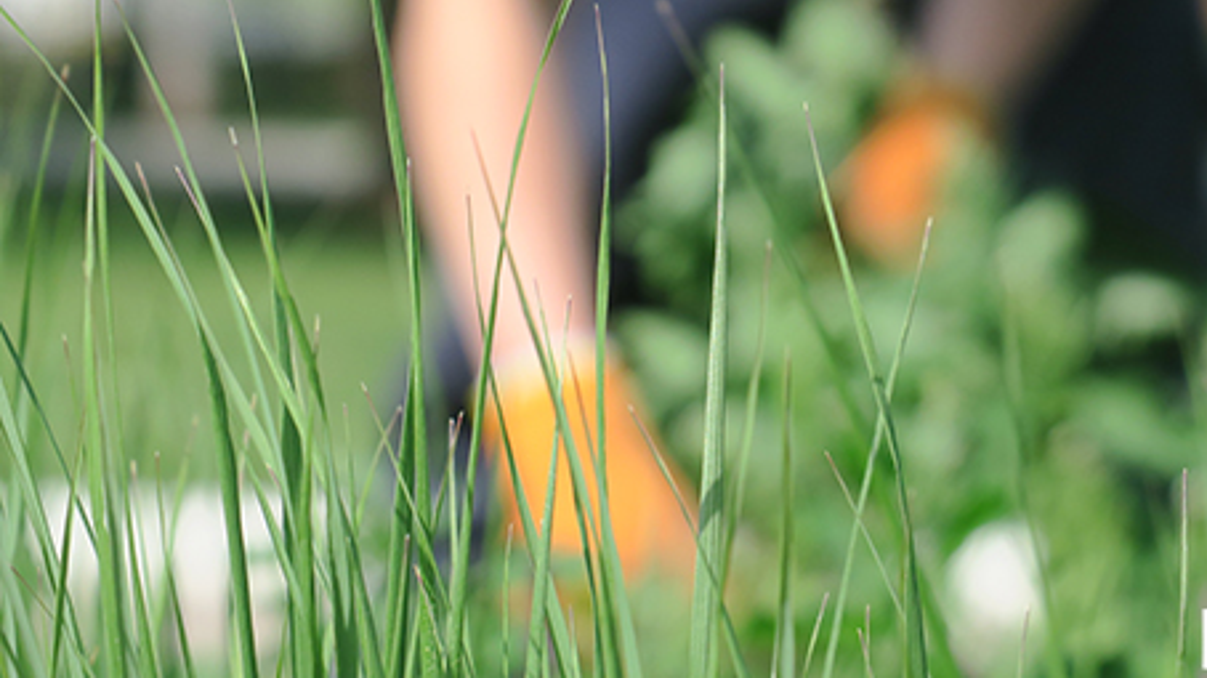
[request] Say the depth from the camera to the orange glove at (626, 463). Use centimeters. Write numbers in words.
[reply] One hundred seventy-nine centimetres.
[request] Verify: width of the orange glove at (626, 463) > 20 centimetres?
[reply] No.
